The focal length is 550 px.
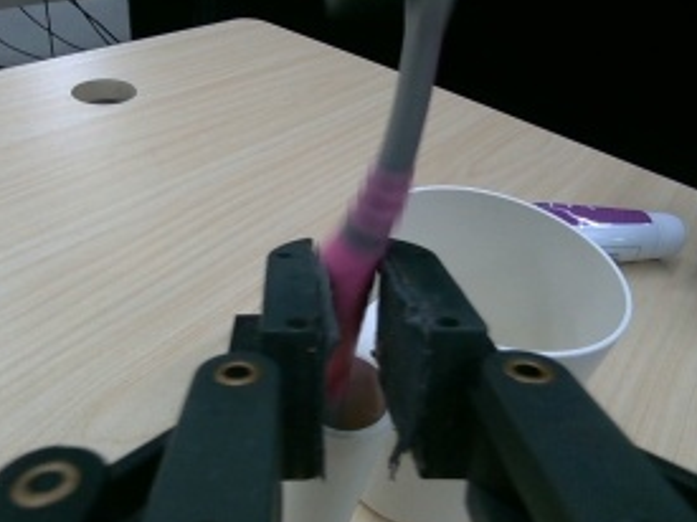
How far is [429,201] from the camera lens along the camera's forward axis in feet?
0.620

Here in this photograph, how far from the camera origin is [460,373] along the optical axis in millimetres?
76

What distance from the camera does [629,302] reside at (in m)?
0.153

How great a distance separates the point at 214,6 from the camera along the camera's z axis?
1290 millimetres

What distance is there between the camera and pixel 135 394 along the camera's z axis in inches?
8.56

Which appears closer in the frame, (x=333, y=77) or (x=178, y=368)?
(x=178, y=368)

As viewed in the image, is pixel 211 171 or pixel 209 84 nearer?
pixel 211 171

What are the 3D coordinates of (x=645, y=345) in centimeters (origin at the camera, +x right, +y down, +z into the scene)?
(15.1, 4.3, 29.5)

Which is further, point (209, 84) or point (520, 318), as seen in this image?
point (209, 84)

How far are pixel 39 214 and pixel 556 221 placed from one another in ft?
0.862

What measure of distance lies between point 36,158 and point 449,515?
12.30 inches

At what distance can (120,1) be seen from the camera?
1704 millimetres

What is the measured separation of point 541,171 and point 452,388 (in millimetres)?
392

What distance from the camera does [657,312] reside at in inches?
12.57

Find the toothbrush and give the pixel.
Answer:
(383, 183)

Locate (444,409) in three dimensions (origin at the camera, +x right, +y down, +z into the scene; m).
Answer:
(0.013, 0.020, 0.077)

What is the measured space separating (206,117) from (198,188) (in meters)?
0.101

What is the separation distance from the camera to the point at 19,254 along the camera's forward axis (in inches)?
10.44
